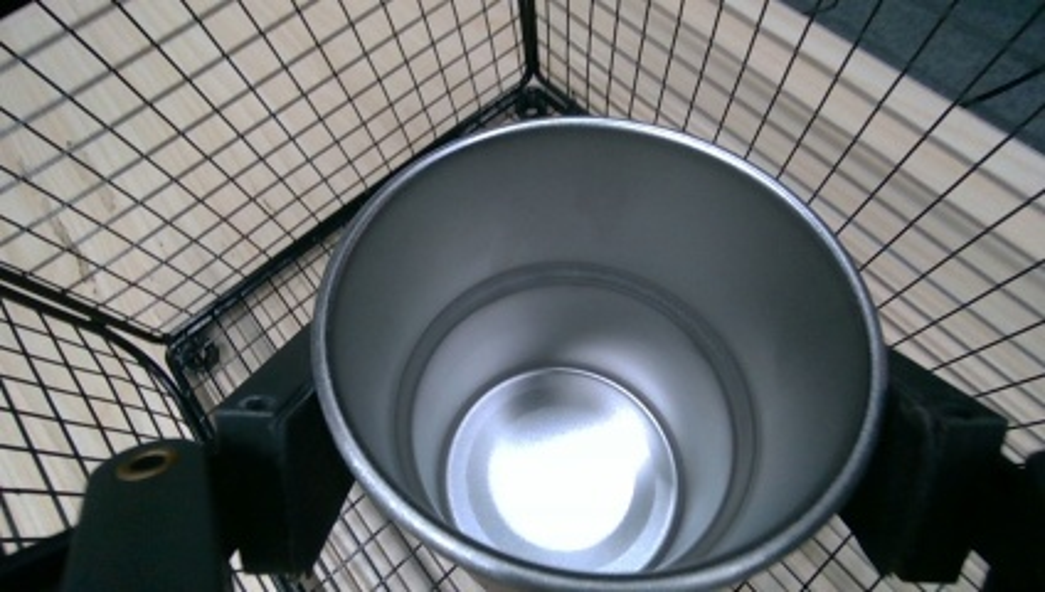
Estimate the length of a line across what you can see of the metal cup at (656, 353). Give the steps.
True span: about 6.8 cm
Endpoints: (314, 353), (881, 353)
Span in pixels = 881 - 314 = 567 px
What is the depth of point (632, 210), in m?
0.094
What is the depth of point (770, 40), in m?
0.257
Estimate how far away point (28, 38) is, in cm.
30.6
